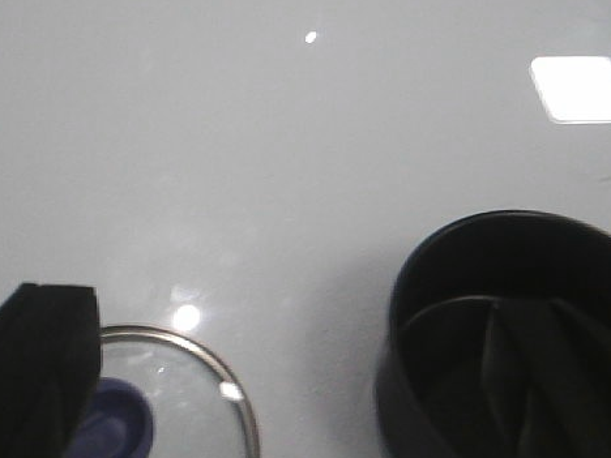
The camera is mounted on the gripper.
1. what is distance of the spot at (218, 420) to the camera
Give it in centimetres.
About 39.0 centimetres from the camera.
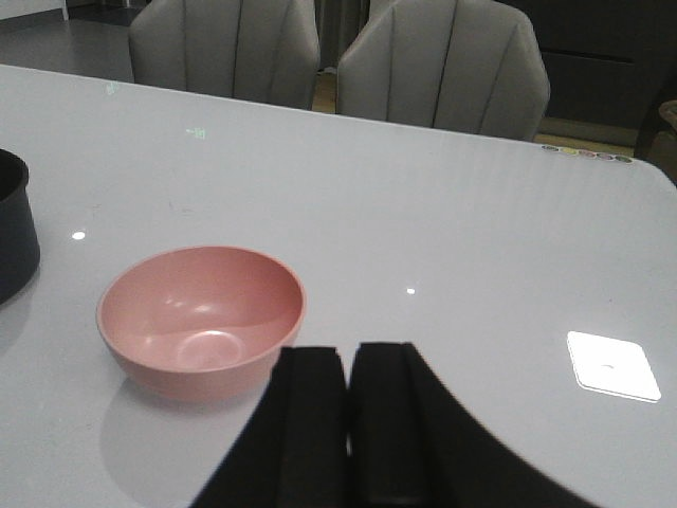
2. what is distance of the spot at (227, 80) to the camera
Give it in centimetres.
About 132.1 centimetres from the camera.
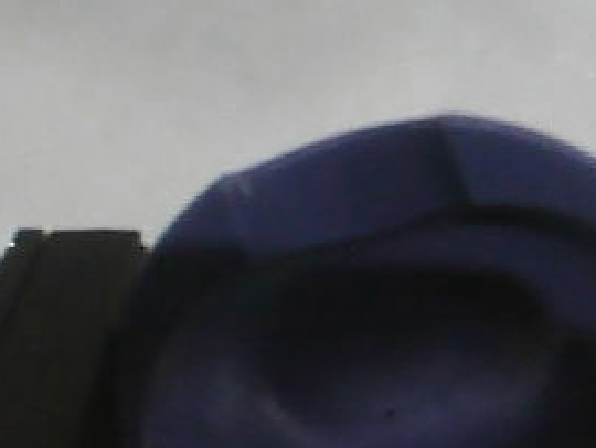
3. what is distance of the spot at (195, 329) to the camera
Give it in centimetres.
About 9.3 centimetres from the camera.
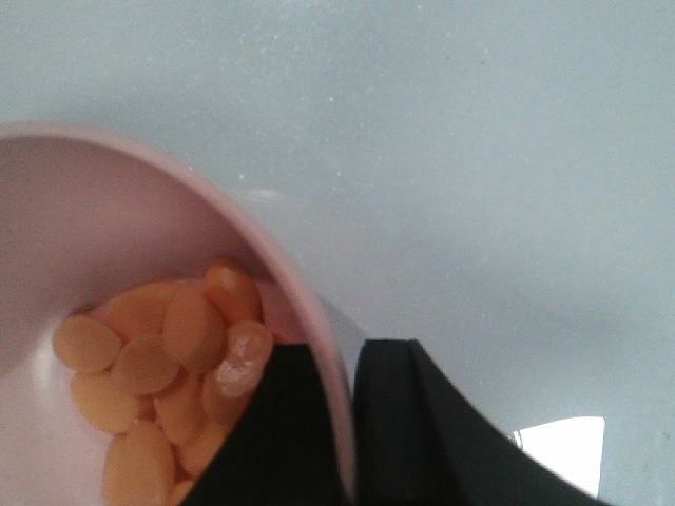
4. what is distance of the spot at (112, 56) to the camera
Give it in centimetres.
About 17.2 centimetres from the camera.
